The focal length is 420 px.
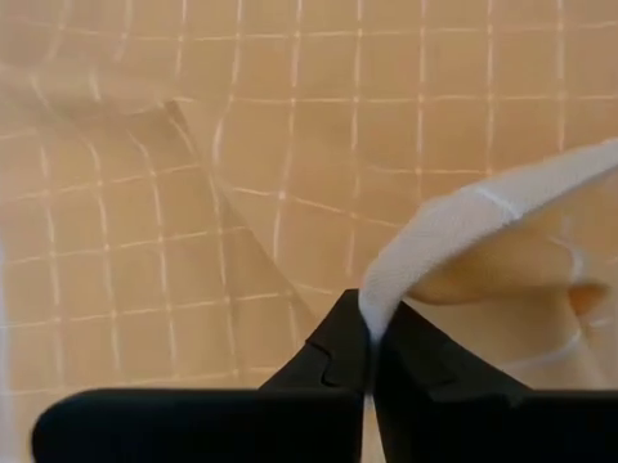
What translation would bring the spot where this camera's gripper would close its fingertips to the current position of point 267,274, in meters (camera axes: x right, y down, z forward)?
(-0.033, 0.001, 0.096)

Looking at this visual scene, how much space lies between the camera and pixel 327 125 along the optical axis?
0.208 m

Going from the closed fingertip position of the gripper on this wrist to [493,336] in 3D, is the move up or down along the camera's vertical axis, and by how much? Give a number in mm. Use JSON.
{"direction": "down", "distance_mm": 25}

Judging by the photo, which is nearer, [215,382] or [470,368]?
[470,368]

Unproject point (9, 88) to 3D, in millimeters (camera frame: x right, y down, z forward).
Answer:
(-163, -78, 230)

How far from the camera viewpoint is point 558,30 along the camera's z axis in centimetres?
19.2

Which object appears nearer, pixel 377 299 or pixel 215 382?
pixel 377 299

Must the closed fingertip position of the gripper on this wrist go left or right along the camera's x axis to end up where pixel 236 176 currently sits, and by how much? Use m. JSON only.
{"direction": "left", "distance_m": 0.049}

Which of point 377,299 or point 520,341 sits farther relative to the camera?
point 520,341

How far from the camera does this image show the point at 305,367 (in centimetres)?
6.4

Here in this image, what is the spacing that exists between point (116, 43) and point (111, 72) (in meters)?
0.018

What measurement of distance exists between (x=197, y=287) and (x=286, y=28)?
0.460 ft

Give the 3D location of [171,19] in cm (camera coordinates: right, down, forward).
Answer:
(-7.4, -11.4, 22.6)

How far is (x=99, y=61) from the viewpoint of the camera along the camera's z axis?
0.231 metres

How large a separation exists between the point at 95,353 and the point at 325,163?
0.498 feet

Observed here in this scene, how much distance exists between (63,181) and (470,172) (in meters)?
0.210

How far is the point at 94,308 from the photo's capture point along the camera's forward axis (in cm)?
21.7

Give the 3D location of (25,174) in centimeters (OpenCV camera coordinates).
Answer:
(-15.5, -3.1, 23.0)

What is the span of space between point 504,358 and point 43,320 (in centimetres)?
22.9

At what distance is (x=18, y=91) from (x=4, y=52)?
31mm

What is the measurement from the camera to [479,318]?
179 millimetres

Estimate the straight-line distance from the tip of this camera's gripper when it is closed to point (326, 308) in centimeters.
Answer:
8.9

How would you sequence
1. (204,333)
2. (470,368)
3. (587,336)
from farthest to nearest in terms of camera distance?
(204,333) → (587,336) → (470,368)

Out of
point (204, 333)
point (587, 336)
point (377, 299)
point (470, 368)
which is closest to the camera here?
point (470, 368)

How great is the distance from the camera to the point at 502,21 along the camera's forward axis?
19.7 cm

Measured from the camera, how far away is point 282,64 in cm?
21.6

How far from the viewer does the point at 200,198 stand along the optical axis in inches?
8.42
